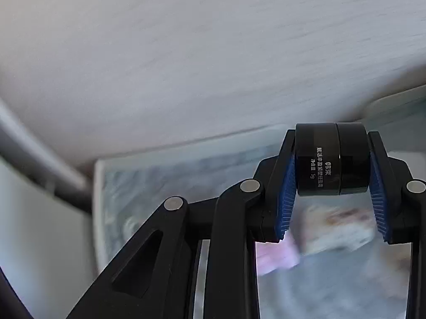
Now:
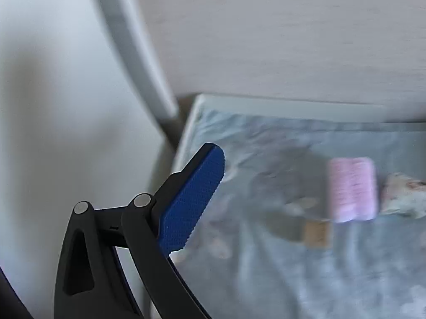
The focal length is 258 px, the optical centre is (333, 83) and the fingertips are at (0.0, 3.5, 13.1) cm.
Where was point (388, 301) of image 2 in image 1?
out of view
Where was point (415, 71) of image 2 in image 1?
[300, 79]
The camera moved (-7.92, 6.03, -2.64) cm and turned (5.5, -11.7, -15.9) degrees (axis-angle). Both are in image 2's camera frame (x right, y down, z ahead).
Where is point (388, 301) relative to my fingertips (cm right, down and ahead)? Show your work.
Match in image 1: out of view, so can't triangulate
Estimated depth ≈ 20.5 cm
Right of the camera ≈ 6.1 cm
Down from the camera ≈ 24.3 cm
Offset = (right, down, depth) - fingertips = (6.1, 24.3, 20.5) - (0.0, 3.5, 13.1) = (6.1, 20.8, 7.4) cm
Between the fingers? no
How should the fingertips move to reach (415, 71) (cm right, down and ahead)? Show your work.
Match in image 1: (300, 79)
Lens distortion: small
Corrected for the turn = (300, 79) rotated by (-5.5, 11.7, 15.9) degrees = (351, 102)
Parallax in x = 351 - 415 = -64 px
Pixels from centre = 351 - 333 = 18 px
Depth = (focal length * move right - pixels from centre * move ahead) / parallax = (258 * (-7.92) - 18 * (-2.64)) / (-64) = (-2043.36 - (-47.52)) / (-64) = -1995.84 / (-64) = 31.2 cm
Right of the camera ≈ 10.3 cm
Down from the camera ≈ -1.5 cm
Offset = (right, down, depth) - fingertips = (10.3, -1.5, 31.2) - (0.0, 3.5, 13.1) = (10.3, -5.0, 18.1) cm
Between the fingers? no
